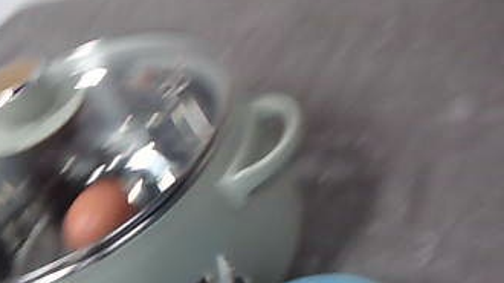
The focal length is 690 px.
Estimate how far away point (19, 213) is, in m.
0.52
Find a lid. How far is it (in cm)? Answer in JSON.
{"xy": [83, 143], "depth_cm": 53.3}
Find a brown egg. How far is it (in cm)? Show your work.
Location: (100, 208)
Endpoints: (62, 235), (124, 192)
Apparent size = √((124 − 62)² + (235 − 192)²) = 75 px
Actual size ≈ 5.1 cm
Depth = focal length × actual size ÷ apparent size = 690 × 5.1 ÷ 75 = 46.9 cm
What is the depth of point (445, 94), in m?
0.54
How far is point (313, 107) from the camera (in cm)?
59.7
